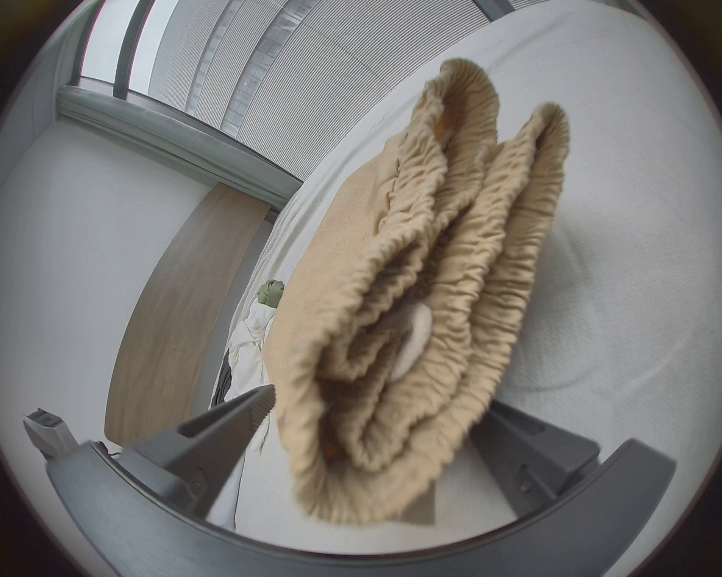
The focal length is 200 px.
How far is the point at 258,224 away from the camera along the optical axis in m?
1.076

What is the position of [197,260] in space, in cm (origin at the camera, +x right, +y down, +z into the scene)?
(-81.3, -13.8, 79.5)

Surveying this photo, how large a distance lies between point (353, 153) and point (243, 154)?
2.908ft

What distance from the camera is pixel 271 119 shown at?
77.7cm

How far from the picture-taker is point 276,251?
0.620 m

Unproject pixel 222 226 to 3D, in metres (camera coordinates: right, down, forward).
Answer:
(-0.773, -0.349, 0.927)

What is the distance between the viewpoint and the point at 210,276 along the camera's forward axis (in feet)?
2.691

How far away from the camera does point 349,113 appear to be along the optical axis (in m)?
0.744

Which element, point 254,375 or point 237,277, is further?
point 237,277

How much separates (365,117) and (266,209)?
0.829 m

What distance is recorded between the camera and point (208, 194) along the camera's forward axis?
0.914 m

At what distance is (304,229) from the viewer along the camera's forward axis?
0.431 meters

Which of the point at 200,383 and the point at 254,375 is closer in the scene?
the point at 254,375

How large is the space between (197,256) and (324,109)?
0.954 m

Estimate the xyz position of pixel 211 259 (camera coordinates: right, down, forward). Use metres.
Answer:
(-0.760, -0.149, 0.846)

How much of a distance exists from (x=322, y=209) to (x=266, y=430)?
40.0 cm

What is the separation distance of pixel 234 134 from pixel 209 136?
0.523 ft

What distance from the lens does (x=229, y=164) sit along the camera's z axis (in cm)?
86.0

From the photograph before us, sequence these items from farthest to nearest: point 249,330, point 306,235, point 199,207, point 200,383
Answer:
point 199,207, point 200,383, point 306,235, point 249,330

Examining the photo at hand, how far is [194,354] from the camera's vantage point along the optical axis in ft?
2.197

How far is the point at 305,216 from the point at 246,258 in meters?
0.728

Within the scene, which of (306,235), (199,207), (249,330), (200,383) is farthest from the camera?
(199,207)

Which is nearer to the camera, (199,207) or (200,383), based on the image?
(200,383)
